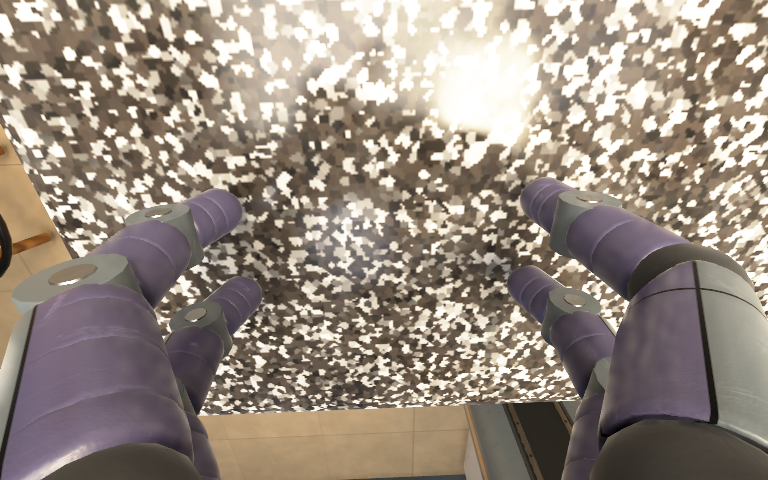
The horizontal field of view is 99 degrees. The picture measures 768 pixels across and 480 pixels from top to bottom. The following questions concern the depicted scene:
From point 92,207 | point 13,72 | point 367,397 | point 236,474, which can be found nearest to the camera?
point 13,72

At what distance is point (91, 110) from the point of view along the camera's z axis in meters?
0.141

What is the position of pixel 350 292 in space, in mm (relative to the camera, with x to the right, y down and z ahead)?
(-19, 30, 188)

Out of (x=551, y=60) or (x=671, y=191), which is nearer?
(x=551, y=60)

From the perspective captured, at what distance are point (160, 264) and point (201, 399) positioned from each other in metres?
0.049

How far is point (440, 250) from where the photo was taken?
0.581ft

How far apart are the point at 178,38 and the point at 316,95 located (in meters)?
0.056

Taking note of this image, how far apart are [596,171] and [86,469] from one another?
0.192 meters

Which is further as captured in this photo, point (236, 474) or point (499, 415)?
point (236, 474)

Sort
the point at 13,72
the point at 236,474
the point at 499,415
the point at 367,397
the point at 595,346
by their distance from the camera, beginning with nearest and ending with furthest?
the point at 595,346 < the point at 13,72 < the point at 367,397 < the point at 499,415 < the point at 236,474

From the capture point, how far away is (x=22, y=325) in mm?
63

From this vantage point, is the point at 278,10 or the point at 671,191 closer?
the point at 278,10

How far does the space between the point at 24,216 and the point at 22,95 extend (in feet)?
5.011

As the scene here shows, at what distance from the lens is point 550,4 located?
12.8 cm

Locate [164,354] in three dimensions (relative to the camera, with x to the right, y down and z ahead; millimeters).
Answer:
(-43, 22, 65)

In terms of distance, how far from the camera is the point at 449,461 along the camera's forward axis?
6.356 feet

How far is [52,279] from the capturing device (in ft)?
0.242

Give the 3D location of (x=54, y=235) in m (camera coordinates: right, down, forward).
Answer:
(-1.204, -0.016, 1.208)

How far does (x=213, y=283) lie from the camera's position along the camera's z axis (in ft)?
0.599

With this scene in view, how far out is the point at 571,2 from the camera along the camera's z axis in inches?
5.04

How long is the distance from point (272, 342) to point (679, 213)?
237mm

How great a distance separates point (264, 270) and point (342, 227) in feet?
0.166

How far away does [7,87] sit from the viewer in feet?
0.446
